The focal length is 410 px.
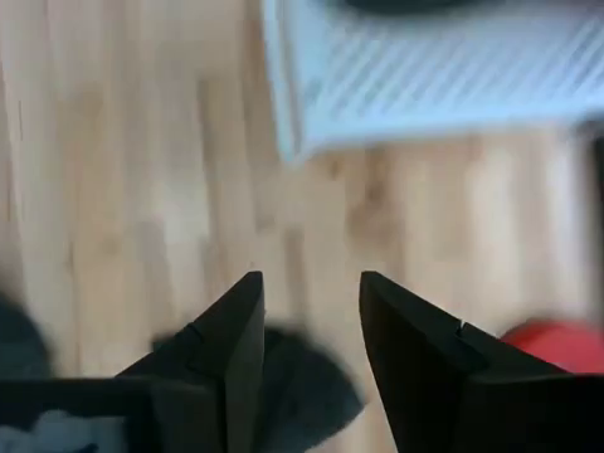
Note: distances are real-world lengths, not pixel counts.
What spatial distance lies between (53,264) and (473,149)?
430 mm

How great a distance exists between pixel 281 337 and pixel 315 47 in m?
0.26

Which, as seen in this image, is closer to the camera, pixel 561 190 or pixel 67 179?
pixel 67 179

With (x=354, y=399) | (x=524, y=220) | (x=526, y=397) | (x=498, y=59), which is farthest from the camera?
(x=524, y=220)

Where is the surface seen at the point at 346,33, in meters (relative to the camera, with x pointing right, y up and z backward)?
(0.028, 0.120, -0.254)

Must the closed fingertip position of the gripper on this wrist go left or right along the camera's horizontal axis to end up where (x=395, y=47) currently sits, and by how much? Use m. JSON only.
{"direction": "right", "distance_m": 0.053}

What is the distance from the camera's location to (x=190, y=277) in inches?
15.25

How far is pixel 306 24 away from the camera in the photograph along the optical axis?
0.25 metres

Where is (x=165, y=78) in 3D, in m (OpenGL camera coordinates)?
(-0.132, 0.143, -0.387)

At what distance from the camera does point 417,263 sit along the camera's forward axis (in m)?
0.42

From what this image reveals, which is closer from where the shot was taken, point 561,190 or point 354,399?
point 354,399

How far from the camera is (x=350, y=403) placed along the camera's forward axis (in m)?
0.35

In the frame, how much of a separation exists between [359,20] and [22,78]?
0.32 meters

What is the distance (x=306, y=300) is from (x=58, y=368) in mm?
242

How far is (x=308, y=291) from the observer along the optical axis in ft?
1.32

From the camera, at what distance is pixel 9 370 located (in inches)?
12.78

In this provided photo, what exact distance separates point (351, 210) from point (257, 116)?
132 mm

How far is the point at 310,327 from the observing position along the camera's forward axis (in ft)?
1.32

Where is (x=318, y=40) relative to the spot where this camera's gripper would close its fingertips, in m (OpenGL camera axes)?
(0.005, 0.133, -0.142)

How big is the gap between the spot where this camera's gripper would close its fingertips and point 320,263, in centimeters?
29.5

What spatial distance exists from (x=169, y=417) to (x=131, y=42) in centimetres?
42.7

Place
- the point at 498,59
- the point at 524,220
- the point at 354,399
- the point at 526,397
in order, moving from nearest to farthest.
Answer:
the point at 526,397 → the point at 498,59 → the point at 354,399 → the point at 524,220

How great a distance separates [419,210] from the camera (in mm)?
419

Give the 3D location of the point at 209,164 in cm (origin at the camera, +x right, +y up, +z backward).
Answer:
(-9.0, 6.0, -39.2)

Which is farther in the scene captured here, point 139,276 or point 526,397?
point 139,276

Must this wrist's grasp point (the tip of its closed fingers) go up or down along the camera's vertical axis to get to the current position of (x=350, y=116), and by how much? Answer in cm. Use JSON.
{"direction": "up", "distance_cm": 8.6}

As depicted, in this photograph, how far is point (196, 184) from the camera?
15.35 inches
